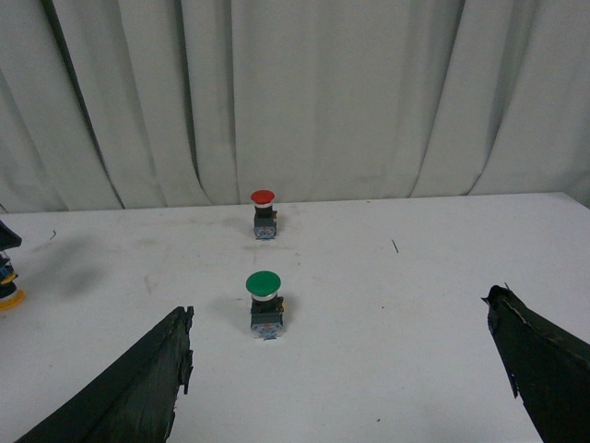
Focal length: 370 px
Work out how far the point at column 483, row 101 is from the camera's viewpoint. 59.7 cm.
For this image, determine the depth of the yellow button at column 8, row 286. 48.1 cm.
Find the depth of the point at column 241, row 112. 59.9 cm.
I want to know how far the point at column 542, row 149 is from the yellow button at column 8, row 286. 87.2 cm.
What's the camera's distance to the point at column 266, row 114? 60.7 cm.
